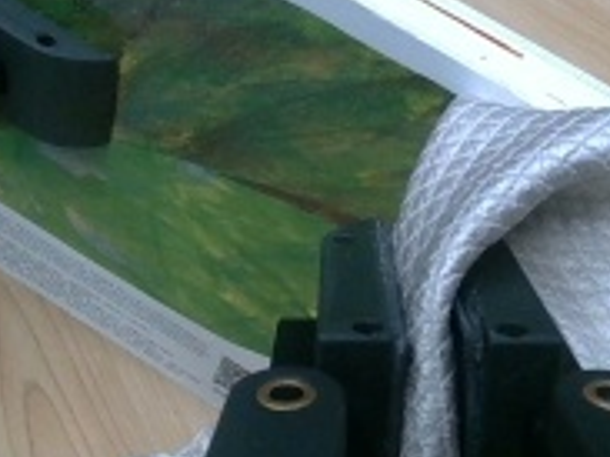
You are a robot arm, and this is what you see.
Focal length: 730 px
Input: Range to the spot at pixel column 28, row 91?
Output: 13.6 centimetres.
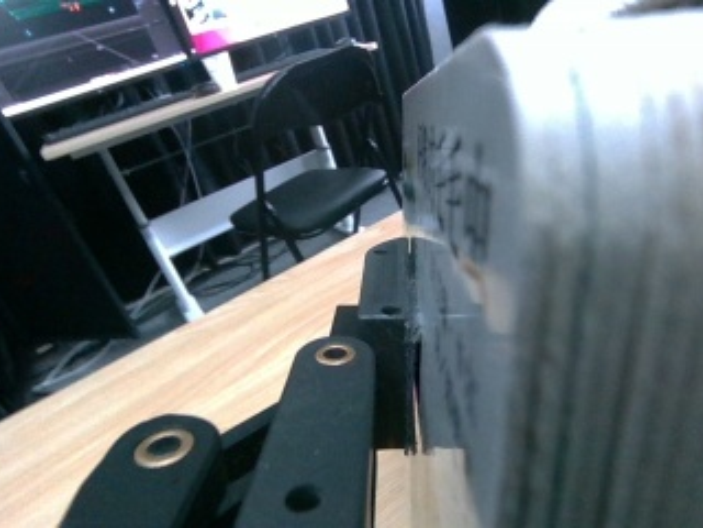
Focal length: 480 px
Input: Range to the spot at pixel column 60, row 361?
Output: 179.4 centimetres.
